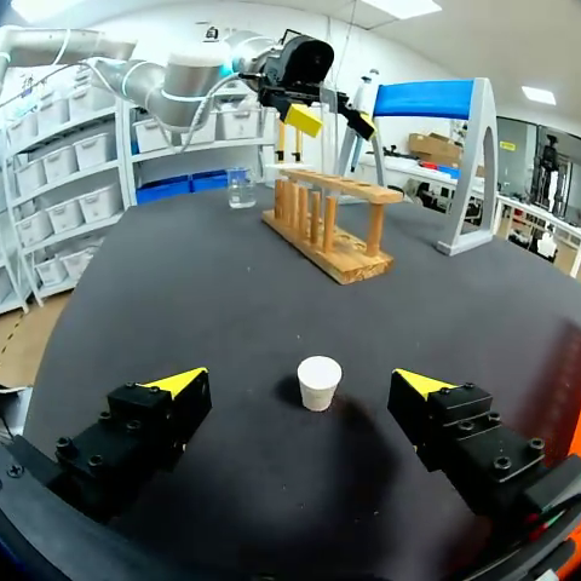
Can the hand, opened 3 cm, get around the white stopper?
Options: No | Yes
Answer:
Yes
